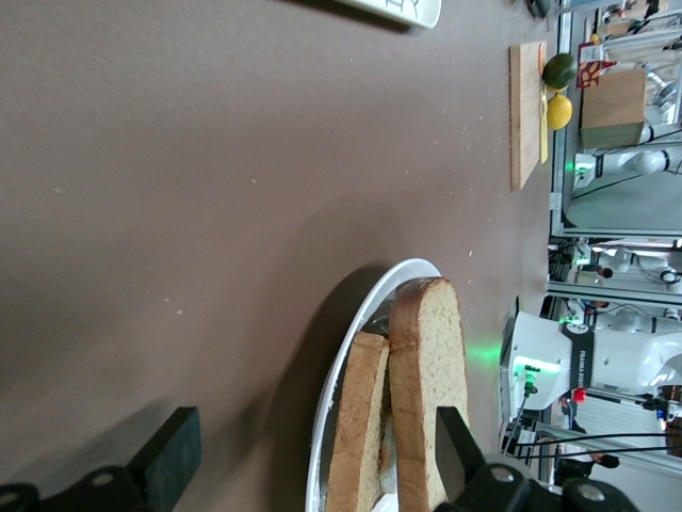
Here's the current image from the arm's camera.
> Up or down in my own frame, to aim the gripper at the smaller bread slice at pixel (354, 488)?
down
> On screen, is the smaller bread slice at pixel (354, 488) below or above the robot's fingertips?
below
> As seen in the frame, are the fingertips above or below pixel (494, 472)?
above
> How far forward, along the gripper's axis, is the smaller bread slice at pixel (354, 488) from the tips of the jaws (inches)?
1.5 in
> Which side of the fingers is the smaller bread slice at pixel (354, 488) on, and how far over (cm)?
1.5 cm to the right
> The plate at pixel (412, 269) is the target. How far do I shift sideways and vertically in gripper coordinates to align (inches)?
2.2 in to the right and 1.8 in up
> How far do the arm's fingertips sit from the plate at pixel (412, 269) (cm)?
13.6 cm
